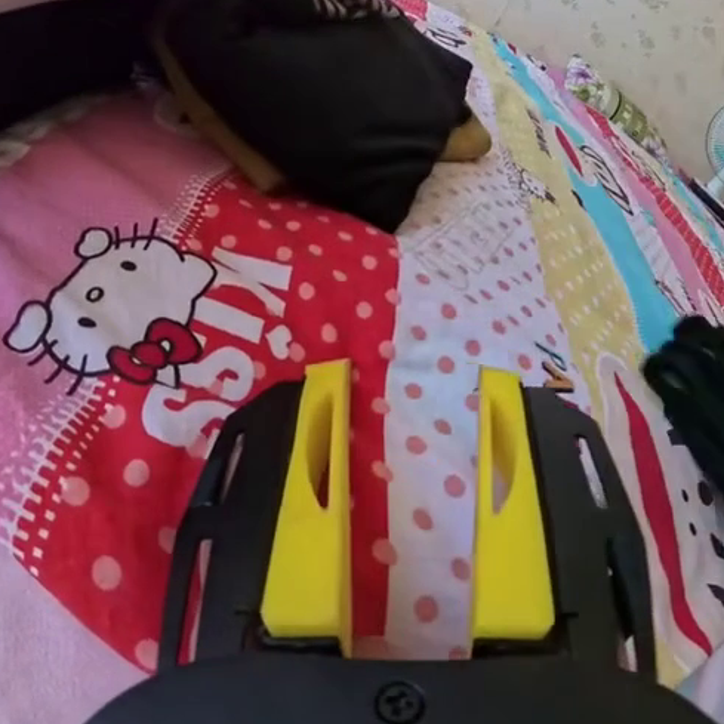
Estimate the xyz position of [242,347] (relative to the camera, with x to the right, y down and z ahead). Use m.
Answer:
(-0.049, -0.006, 0.168)

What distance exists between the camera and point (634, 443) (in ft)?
0.70

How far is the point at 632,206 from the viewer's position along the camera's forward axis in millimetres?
591

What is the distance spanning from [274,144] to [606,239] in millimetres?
381

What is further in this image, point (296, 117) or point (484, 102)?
point (484, 102)

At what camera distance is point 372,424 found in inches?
6.64

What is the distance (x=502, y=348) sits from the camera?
222 millimetres

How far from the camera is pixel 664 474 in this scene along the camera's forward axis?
0.21 meters

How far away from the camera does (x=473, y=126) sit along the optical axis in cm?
35.9

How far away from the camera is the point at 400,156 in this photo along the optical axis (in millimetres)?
257

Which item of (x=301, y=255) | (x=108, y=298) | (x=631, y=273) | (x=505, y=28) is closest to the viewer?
(x=108, y=298)

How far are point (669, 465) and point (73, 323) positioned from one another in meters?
0.33

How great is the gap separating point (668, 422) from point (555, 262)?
0.512 ft

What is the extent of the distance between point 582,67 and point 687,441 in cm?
152.7

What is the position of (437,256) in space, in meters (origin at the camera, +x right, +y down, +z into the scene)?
(0.047, -0.067, 0.259)

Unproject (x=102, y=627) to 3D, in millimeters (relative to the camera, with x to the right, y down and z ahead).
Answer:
(-75, 72, 92)

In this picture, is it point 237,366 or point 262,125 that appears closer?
point 237,366

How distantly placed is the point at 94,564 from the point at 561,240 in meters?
0.40

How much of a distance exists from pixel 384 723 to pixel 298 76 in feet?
0.91

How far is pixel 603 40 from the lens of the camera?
109.1 cm

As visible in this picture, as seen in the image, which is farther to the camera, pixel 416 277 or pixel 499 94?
pixel 499 94

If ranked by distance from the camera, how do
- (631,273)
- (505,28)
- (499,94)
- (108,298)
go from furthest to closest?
1. (505,28)
2. (499,94)
3. (631,273)
4. (108,298)

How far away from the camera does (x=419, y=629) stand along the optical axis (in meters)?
0.12
